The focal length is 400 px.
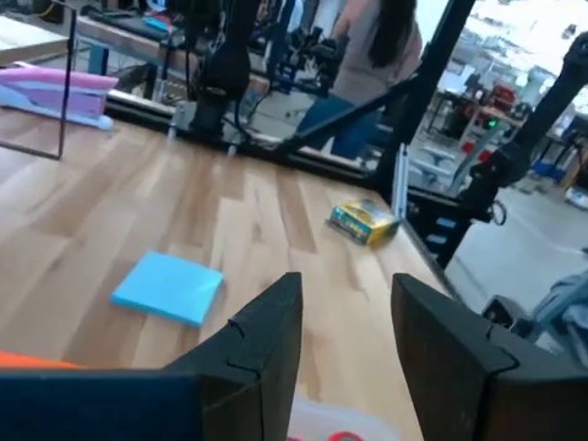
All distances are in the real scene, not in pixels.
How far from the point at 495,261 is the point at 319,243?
2980mm

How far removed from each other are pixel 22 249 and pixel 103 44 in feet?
5.222

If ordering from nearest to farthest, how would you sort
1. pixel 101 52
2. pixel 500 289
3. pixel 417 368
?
pixel 417 368 < pixel 101 52 < pixel 500 289

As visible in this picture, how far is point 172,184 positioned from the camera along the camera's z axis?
56.4cm

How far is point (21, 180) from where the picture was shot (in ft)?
1.491

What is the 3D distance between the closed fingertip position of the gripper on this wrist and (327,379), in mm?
251

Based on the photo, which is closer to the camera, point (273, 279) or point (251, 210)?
point (273, 279)

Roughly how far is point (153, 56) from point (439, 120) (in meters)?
3.377

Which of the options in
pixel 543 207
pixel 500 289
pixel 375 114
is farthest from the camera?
pixel 543 207

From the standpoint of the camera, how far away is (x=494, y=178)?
0.843m

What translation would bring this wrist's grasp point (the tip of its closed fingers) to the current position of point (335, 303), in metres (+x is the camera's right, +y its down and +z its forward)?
(0.029, 0.070, 0.323)

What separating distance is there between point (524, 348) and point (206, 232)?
1.441ft

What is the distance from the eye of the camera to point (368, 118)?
84.8 centimetres

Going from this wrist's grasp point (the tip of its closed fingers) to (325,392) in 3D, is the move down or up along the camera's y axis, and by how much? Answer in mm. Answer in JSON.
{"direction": "down", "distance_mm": 119}

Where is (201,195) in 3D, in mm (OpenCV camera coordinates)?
(-128, -35, 563)

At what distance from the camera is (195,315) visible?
1.128ft

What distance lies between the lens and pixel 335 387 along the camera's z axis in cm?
32.6

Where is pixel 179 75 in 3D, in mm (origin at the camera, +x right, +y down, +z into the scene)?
(-498, -635, 1770)

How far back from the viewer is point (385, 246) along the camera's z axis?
60.4 centimetres

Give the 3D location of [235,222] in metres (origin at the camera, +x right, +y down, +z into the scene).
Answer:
(-0.075, 0.003, 0.524)

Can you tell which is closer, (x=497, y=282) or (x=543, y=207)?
(x=497, y=282)

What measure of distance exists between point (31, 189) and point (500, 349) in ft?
1.635

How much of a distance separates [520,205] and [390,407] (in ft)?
16.876

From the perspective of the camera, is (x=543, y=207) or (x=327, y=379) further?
(x=543, y=207)

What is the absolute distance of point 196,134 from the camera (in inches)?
28.86

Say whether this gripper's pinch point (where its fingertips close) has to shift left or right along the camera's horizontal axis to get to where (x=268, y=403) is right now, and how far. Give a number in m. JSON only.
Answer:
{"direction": "left", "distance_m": 0.021}

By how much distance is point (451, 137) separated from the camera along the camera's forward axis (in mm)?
4194
